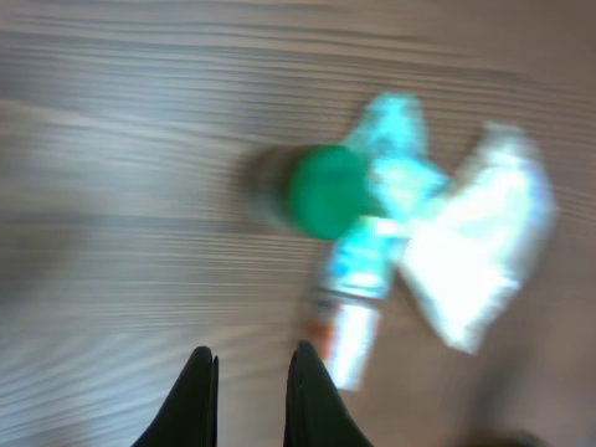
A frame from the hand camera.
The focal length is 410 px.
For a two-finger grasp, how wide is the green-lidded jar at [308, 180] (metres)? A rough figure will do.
About 0.09 m
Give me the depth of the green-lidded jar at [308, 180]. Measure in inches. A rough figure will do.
About 10 in
